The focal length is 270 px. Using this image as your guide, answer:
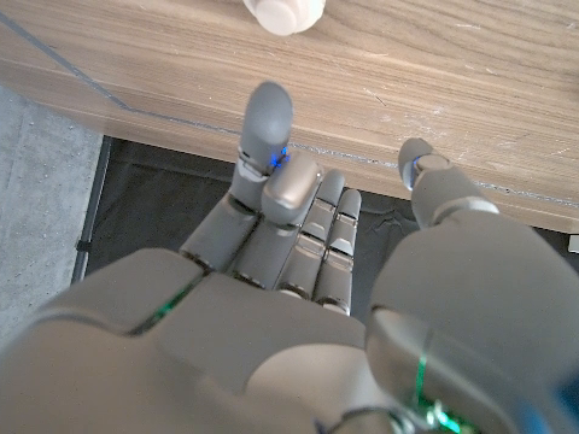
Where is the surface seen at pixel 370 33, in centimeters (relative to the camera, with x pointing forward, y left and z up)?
(18.9, -5.8, 11.9)

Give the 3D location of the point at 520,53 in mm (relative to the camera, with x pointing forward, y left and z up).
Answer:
(170, -155, 101)

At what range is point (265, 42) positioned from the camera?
0.228 m

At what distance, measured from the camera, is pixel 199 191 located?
0.735 metres

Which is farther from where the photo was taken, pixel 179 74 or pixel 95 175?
pixel 95 175

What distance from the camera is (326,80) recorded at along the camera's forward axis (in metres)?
0.256

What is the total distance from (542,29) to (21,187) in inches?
31.74

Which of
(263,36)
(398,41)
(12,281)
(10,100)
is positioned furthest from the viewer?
(12,281)

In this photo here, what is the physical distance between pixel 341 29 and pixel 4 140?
2.132 feet

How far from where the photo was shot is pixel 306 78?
26.2cm

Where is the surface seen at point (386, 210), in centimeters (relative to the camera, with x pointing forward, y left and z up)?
(70.4, -26.4, 1.6)

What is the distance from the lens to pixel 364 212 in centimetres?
70.8

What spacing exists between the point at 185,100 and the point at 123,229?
501mm

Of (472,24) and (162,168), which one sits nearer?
(472,24)

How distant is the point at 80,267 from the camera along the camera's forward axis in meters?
0.754

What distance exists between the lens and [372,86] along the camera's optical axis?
0.811 feet

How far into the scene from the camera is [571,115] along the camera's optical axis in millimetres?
215

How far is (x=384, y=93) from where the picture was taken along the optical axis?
0.254m

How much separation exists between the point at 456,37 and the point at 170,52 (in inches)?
9.86

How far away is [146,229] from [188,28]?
2.008 feet

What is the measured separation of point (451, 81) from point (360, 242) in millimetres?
524

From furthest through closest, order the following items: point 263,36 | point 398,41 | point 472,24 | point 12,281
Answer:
point 12,281 > point 263,36 > point 398,41 > point 472,24

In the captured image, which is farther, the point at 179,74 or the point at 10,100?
the point at 10,100
